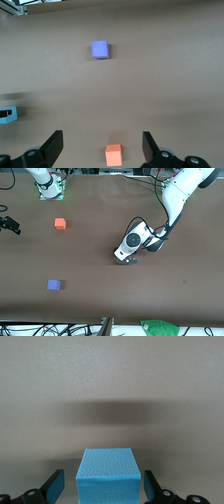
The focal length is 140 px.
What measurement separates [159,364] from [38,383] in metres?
0.140

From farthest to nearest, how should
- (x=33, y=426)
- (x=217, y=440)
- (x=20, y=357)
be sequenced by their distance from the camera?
(x=217, y=440) → (x=33, y=426) → (x=20, y=357)

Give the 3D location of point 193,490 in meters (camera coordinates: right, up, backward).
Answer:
(0.126, -0.107, -0.210)

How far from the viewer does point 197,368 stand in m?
0.161

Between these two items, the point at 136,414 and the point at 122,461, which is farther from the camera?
the point at 136,414

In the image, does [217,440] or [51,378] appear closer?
[51,378]

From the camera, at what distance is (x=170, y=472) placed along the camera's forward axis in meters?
0.198

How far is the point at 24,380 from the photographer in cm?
15.0

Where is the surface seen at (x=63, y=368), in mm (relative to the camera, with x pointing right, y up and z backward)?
(-55, 59, -149)

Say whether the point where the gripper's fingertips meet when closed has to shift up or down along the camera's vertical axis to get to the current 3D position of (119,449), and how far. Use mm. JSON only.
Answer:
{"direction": "up", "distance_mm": 26}

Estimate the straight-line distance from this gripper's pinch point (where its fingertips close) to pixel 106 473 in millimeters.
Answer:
37

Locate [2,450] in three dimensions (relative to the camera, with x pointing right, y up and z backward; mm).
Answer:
(-140, -36, -170)

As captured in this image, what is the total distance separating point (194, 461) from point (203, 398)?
9.1cm

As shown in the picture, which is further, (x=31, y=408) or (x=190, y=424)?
(x=190, y=424)

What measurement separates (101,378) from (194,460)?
6.82 inches

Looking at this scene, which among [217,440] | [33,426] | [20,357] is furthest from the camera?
[217,440]

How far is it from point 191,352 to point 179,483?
181 mm

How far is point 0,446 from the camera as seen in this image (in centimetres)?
16.8

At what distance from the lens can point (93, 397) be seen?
0.160m

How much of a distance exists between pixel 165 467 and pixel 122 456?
0.258 ft

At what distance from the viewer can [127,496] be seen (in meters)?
0.130

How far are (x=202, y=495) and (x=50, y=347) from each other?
295 mm

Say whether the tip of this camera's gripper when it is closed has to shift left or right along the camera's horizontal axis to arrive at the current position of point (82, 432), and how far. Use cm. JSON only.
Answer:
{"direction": "left", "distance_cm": 2.8}

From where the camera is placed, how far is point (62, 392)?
0.156 metres

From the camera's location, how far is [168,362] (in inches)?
6.16

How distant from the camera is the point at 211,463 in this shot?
0.653ft

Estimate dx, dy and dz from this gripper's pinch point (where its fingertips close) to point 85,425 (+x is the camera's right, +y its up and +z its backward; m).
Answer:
(-0.024, 0.057, -0.005)
